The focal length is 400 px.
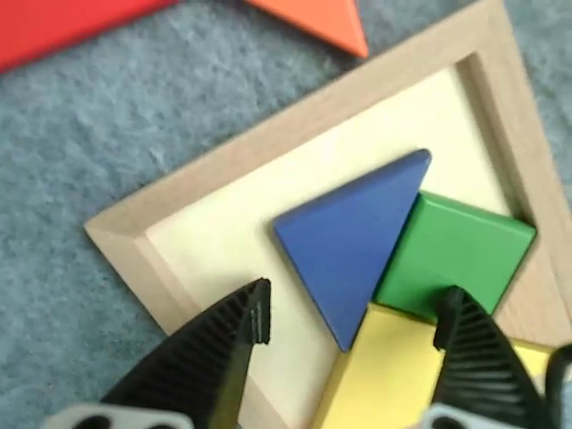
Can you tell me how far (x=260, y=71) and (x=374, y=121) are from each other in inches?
1.27

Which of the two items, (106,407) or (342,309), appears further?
(342,309)

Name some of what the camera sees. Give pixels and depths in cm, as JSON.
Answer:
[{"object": "blue triangle", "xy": [354, 238], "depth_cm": 11.2}, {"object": "square wooden tray", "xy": [295, 117], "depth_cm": 10.0}, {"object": "green square", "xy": [456, 256], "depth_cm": 11.3}]

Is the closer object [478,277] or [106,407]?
[106,407]

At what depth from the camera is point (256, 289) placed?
0.113m

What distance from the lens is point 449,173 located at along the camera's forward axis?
0.370 feet

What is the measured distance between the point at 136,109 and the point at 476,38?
0.285 ft

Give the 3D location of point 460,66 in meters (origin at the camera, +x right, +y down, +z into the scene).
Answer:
(0.041, -0.037, 0.102)

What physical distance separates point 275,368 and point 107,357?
0.057 meters

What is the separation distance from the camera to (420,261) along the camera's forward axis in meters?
0.114

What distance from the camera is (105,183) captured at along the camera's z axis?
115mm

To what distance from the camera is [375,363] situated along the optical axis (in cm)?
12.5

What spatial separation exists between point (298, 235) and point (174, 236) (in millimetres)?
36

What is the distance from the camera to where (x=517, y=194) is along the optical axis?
114 millimetres

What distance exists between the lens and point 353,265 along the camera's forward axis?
0.115 metres

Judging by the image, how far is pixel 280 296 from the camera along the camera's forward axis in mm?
125

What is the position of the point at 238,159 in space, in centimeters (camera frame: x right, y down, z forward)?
(-1.5, -1.4, 10.4)

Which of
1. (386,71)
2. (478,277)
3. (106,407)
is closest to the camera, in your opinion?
(106,407)
